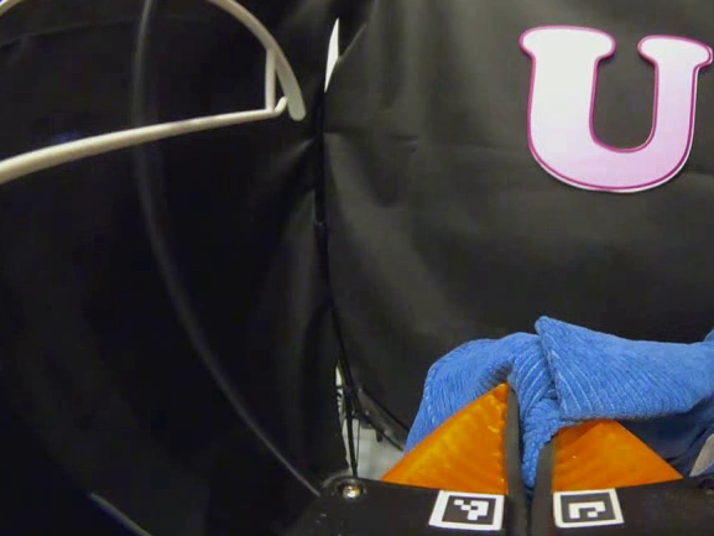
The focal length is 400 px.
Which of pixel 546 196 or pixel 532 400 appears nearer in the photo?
pixel 532 400

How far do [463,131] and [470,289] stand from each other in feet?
1.028

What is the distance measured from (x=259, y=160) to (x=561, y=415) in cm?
58.1

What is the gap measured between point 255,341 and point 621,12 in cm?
87.3

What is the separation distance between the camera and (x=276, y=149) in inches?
23.80

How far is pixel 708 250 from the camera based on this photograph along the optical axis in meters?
0.431

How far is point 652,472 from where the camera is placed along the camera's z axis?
6.6 cm

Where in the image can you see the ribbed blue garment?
[627, 376]

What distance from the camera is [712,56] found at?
1.015 ft

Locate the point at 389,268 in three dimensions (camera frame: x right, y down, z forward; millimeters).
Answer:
(59, 0, 729)

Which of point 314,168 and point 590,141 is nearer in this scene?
point 590,141

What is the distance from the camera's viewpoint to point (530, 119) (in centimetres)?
51.8

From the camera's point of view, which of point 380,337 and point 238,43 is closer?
point 238,43

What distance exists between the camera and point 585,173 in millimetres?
501

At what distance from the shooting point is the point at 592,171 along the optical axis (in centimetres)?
49.5

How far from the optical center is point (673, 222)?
448mm

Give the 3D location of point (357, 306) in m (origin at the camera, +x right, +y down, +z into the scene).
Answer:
(-0.003, 0.087, 0.809)

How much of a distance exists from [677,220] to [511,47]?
417 millimetres
